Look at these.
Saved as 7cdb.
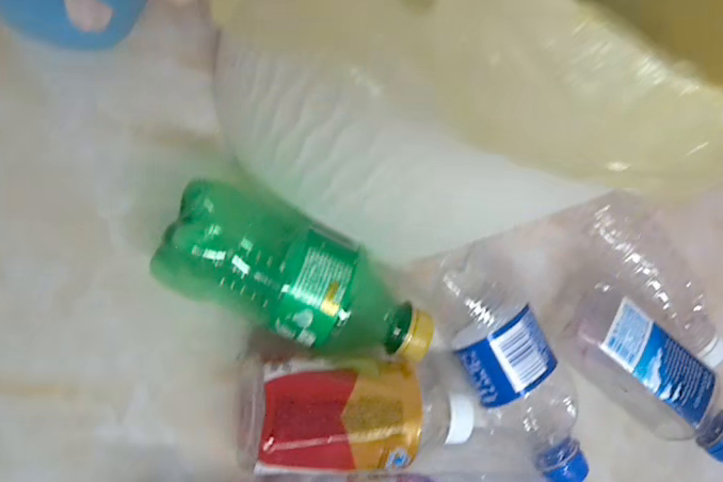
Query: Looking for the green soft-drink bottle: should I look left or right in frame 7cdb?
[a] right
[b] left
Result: [b] left
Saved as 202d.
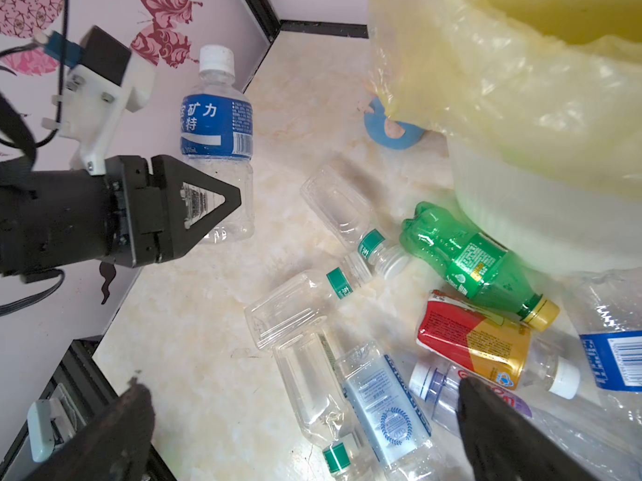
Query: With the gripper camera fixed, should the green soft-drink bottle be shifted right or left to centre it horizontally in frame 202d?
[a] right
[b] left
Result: [b] left
